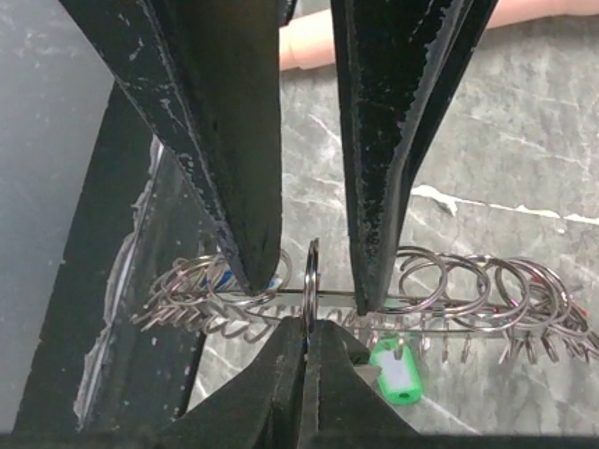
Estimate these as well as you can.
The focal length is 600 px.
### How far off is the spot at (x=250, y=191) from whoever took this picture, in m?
Roughly 0.122 meters from the viewpoint.

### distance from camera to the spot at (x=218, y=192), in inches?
I'd say 4.4 inches.

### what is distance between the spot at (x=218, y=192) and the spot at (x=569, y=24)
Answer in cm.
Approximately 31.6 centimeters.

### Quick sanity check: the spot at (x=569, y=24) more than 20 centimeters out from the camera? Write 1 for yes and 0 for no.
1

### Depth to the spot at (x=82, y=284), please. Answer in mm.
Its depth is about 411 millimeters.

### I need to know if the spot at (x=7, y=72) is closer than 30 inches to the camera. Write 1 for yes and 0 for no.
1

